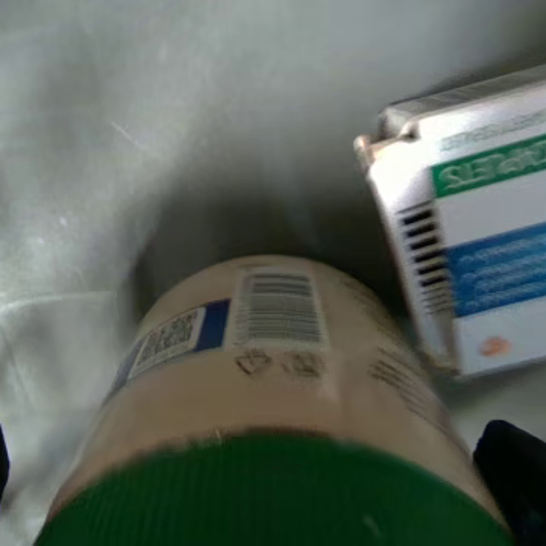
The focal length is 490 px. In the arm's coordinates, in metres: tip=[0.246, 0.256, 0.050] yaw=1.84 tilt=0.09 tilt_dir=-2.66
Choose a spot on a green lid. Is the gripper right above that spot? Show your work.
Green lid: pixel (264, 487)
Where the gripper would land: (234, 366)
Gap right in the image ≈ 0.005 m
Gap up in the image ≈ 0.025 m (measured in the arm's xy plane; from this camera angle, the point appears below the landing spot)
Image right, in the arm's axes = (cos(yaw), sin(yaw)) = (cos(1.84), sin(1.84)) = (-0.266, 0.964)
Image up, in the arm's axes = (-sin(yaw), cos(yaw)) = (-0.964, -0.266)
Move = gap right * image right + gap up * image up = 0.005 * (-0.266, 0.964) + 0.025 * (-0.964, -0.266) = (-0.025, -0.002) m
Target = tip + move = (0.246, 0.256) + (-0.025, -0.002) = (0.221, 0.254) m
Distance to move = sqrt((-0.025)^2 + (-0.002)^2) = 0.025 m
Lined up (within 0.02 m)? 0.025 >= 0.02, so no
